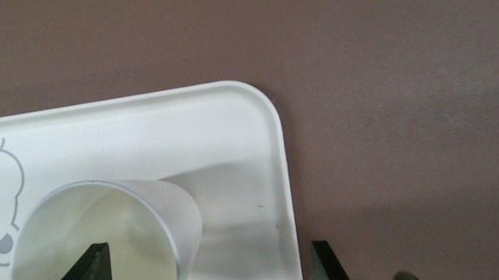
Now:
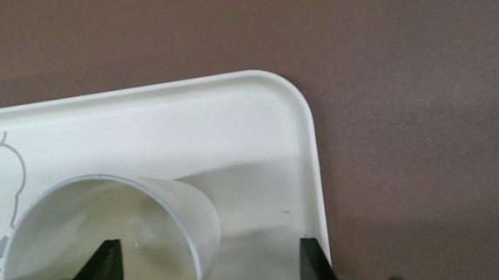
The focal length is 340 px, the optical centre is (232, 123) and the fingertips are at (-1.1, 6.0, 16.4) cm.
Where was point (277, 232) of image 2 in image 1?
[252, 224]
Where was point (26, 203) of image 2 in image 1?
[26, 204]
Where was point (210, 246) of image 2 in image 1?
[190, 242]
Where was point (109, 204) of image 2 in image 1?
[102, 203]
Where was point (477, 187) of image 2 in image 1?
[425, 180]
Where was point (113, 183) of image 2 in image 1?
[104, 187]
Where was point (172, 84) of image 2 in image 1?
[155, 94]
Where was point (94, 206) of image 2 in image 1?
[88, 206]
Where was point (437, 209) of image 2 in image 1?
[391, 200]
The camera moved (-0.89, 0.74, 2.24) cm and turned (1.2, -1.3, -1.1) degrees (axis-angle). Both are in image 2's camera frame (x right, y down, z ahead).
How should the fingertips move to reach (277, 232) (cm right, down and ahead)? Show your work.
Same point in image 1: (252, 224)
Lens distortion: small
Without the rotation = (252, 224) rotated by (-1.2, 1.3, 1.1) degrees = (258, 232)
Disparity in x = 258 - 277 = -19 px
Pixels from centre = 258 - 232 = 26 px
Depth = (focal length · move right - pixels from centre · move ahead) / disparity = (340 · (-0.89) - 26 · 2.24) / (-19) = (-302.6 - 58.24) / (-19) = -360.84 / (-19) = 19.0 cm
Right of the camera = (x - centre x) · depth / focal length = (277 - 232) · 19.0 / 340 = 2.5 cm
Down from the camera = (y - centre y) · depth / focal length = (232 - 123) · 19.0 / 340 = 6.1 cm
Offset = (right, down, depth) - fingertips = (2.5, 6.1, 19.0) - (-1.1, 6.0, 16.4) = (3.6, 0.1, 2.6) cm
Would the fingertips close on that exact spot? no
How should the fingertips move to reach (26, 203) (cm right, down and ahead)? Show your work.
Same point in image 1: (26, 204)
Lens distortion: small
Without the rotation = (26, 204) rotated by (-1.2, 1.3, 1.1) degrees = (34, 207)
Disparity in x = 34 - 26 = 8 px, too small to triangulate
Estimated depth ≈ 21.7 cm
Right of the camera ≈ -13.3 cm
Down from the camera ≈ 5.1 cm
Offset = (right, down, depth) - fingertips = (-13.3, 5.1, 21.7) - (-1.1, 6.0, 16.4) = (-12.2, -0.9, 5.3) cm
Would the fingertips close on that exact spot? no
